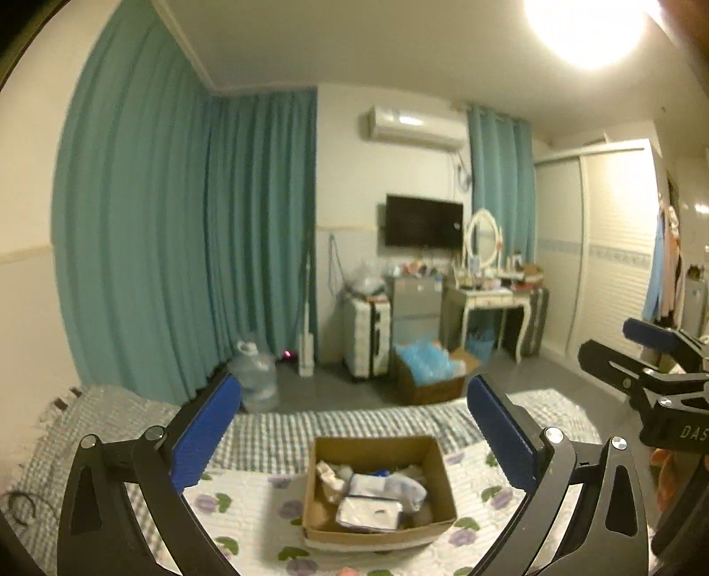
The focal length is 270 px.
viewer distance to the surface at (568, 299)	1961mm.
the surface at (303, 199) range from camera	2085mm.
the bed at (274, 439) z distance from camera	534mm.
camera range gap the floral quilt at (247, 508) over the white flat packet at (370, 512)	72mm.
